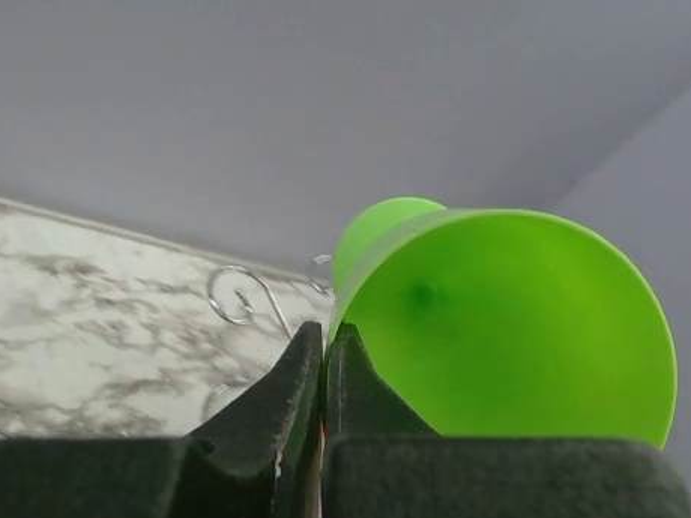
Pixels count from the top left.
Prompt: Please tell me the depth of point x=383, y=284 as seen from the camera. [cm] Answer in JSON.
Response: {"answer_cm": 20.5}

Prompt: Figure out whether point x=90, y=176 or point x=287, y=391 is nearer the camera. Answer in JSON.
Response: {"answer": "point x=287, y=391"}

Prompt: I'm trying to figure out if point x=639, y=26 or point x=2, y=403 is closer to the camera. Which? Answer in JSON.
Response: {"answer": "point x=2, y=403"}

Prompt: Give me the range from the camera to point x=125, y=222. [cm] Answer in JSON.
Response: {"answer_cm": 86.7}

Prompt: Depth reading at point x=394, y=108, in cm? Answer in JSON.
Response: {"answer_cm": 81.7}

